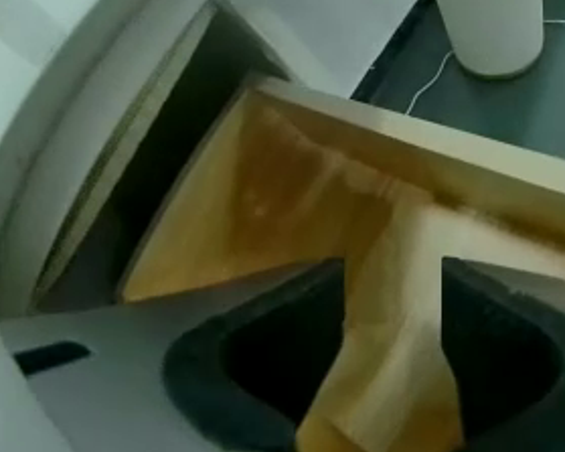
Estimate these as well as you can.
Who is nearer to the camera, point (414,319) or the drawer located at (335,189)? Point (414,319)
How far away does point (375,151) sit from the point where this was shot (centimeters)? About 19.3 centimeters
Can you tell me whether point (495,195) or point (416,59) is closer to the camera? Point (495,195)
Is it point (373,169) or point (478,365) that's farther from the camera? Point (373,169)
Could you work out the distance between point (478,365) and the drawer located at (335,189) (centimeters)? About 21.0 centimeters
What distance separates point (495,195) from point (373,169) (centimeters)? About 12.7 centimeters
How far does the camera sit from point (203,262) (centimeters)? About 29.3 centimeters
